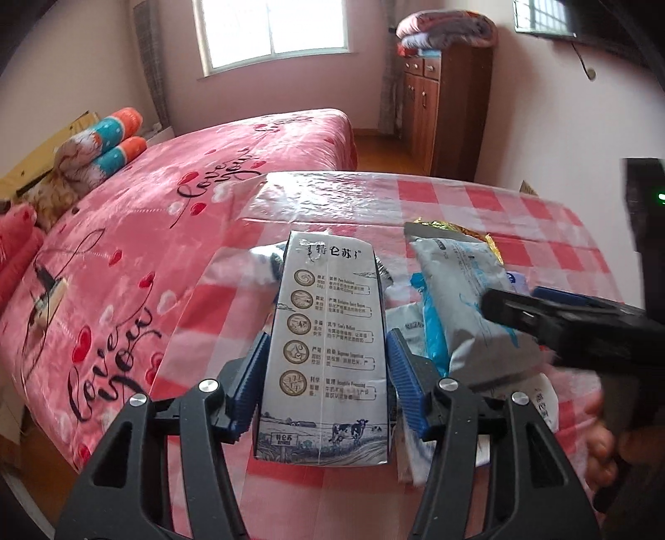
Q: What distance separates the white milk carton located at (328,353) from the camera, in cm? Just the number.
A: 10.3
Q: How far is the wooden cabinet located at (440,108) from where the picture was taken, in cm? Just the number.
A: 106.9
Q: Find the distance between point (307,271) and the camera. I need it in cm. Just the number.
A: 13.5
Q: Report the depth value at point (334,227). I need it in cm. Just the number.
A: 30.5
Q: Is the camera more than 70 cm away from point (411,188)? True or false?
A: False
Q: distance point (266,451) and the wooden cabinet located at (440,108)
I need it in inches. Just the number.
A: 59.3
